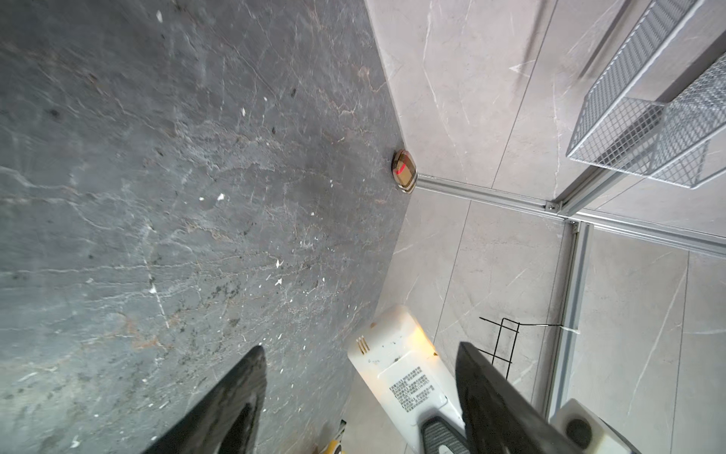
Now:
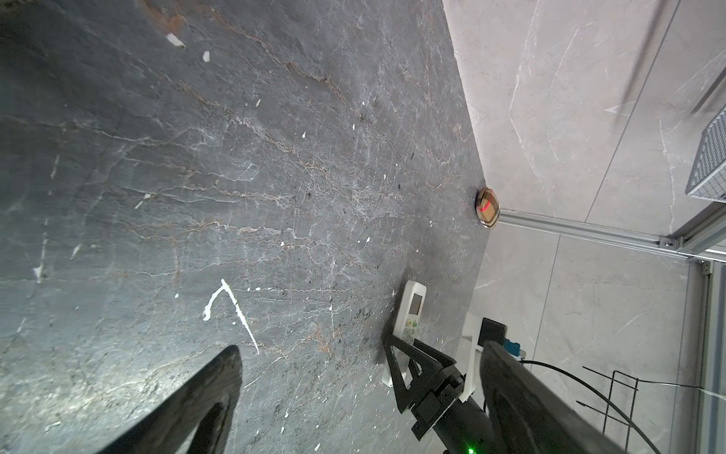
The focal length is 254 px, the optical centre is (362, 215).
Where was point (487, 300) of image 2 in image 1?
[405, 263]
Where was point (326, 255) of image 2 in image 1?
[126, 216]
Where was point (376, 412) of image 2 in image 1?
[267, 394]
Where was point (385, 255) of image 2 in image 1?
[258, 218]
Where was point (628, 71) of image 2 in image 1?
[530, 22]
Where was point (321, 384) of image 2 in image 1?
[151, 388]
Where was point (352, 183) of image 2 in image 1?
[172, 110]
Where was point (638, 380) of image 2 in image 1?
[519, 324]
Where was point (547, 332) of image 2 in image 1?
[454, 290]
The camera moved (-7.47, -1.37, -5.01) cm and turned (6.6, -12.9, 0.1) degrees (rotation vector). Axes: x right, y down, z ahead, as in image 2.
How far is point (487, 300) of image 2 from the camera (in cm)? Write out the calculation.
Match in image 1: (405, 263)
Lens distortion: small
Corrected for the turn = (405, 263) rotated by (-6.6, 12.9, -0.1) degrees = (470, 299)
Parallax in x = 470 - 487 = -17 px
Pixels from centre = 470 - 362 = 108 px
Depth = (focal length * move right - pixels from centre * move ahead) / parallax = (254 * (-7.47) - 108 * (-5.01)) / (-17) = (-1897.38 - (-541.08)) / (-17) = -1356.3 / (-17) = 79.8 cm
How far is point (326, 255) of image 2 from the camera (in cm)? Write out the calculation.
Match in image 1: (126, 216)
Lens distortion: small
Corrected for the turn = (126, 216) rotated by (-6.6, 12.9, -0.1) degrees = (214, 243)
Parallax in x = 214 - 326 = -112 px
Pixels from centre = 214 - 362 = -148 px
Depth = (focal length * move right - pixels from centre * move ahead) / parallax = (254 * (-7.47) - (-148) * (-5.01)) / (-112) = (-1897.38 - 741.48) / (-112) = -2638.86 / (-112) = 23.6 cm
